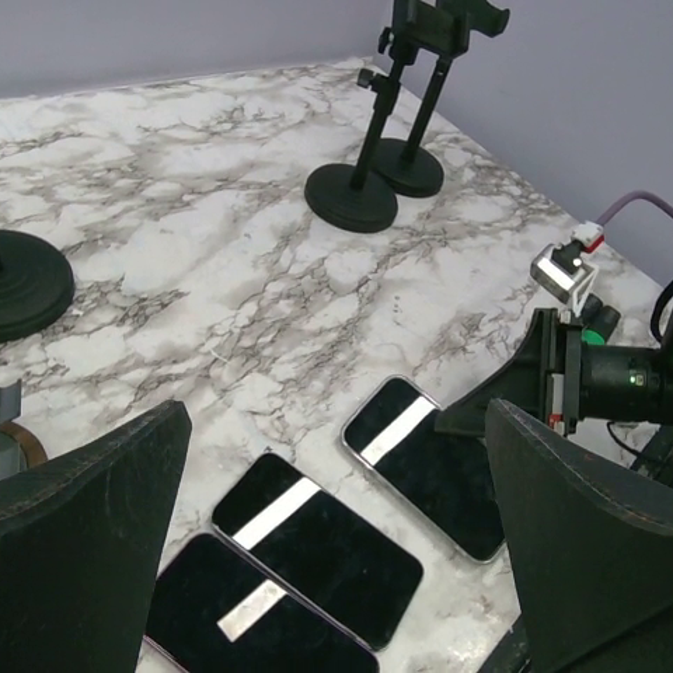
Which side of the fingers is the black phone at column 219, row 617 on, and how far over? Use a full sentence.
With respect to the gripper tips, the lateral displacement of the black phone at column 219, row 617 is 3.2 in left.
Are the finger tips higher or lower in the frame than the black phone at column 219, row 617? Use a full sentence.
The finger tips are higher in the frame.
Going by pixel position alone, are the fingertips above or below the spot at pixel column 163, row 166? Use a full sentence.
In the photo, the fingertips are below the spot at pixel column 163, row 166.
